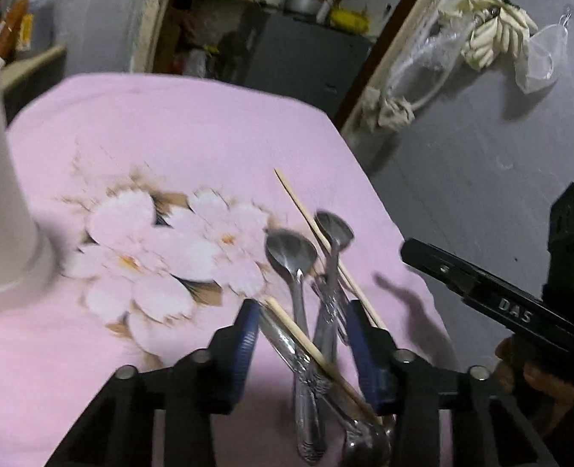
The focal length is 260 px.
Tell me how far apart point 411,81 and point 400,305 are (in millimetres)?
747

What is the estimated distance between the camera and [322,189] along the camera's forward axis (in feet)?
0.89

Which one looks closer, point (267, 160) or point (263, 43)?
point (267, 160)

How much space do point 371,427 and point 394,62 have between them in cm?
88.6

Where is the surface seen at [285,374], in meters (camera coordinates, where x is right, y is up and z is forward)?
(-0.002, -0.077, 0.131)

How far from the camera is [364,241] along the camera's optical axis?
0.24 metres

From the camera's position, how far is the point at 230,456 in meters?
0.09

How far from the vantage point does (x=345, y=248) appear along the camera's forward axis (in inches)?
8.74

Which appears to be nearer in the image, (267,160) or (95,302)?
(95,302)

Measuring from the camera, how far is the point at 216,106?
0.30 m

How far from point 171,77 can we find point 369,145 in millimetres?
742

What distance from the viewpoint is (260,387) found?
4.78 inches

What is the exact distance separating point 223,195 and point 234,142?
8.3 cm

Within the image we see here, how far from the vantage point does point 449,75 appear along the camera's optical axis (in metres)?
0.58

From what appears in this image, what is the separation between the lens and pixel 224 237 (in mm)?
184

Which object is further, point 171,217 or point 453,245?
point 453,245

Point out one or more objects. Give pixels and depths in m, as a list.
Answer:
- pink cloth (179, 147): 0.226 m

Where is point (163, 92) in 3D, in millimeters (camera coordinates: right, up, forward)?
(-160, 179, 275)
